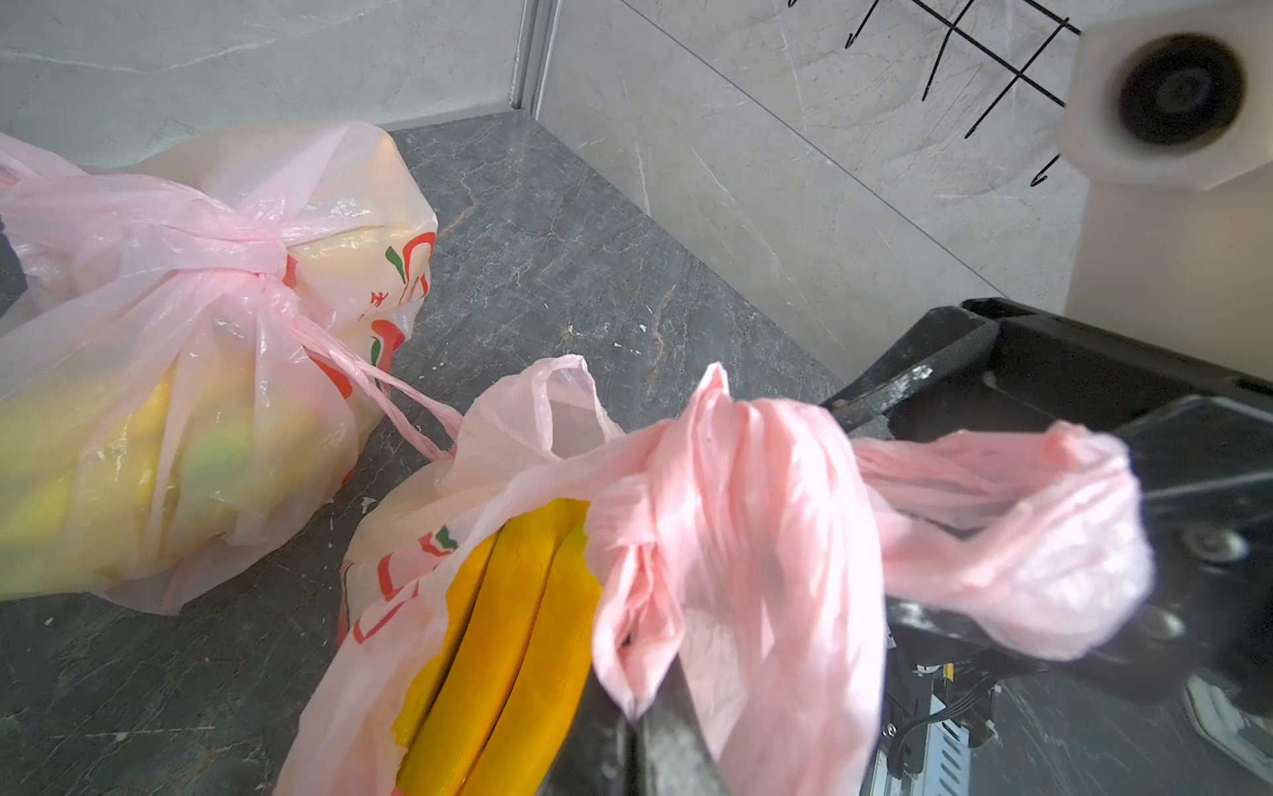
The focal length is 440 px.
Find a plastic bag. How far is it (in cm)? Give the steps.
Location: (227, 274)
Opposite edges: (210, 136), (223, 581)
Span in pixels = √((223 - 210)² + (581 - 136)²) = 445 px
True span ≈ 21.8 cm
Distance from the camera = focal length × true span / span in pixels = 440 × 21.8 / 445 = 21.6 cm
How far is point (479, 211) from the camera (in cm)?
52.0
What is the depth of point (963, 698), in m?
0.392
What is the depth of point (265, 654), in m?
0.248
